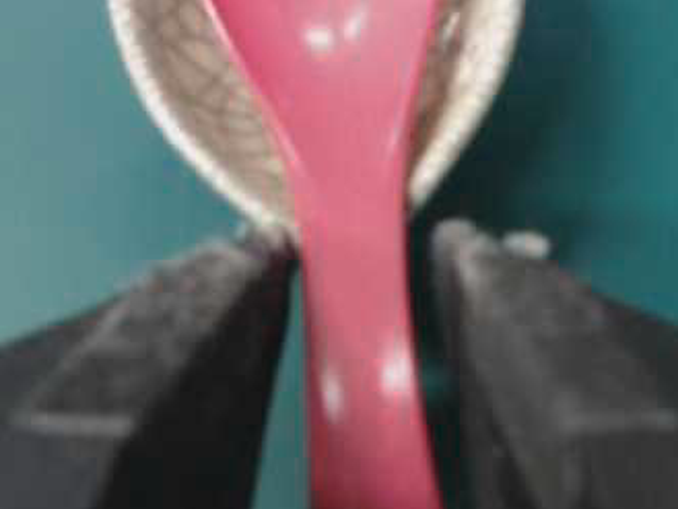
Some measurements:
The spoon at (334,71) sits 19.2 cm from the camera.
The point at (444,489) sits 18.7 cm from the camera.
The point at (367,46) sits 19.3 cm from the camera.
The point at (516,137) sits 21.2 cm from the camera.
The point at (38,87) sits 22.2 cm from the camera.
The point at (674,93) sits 21.5 cm from the camera.
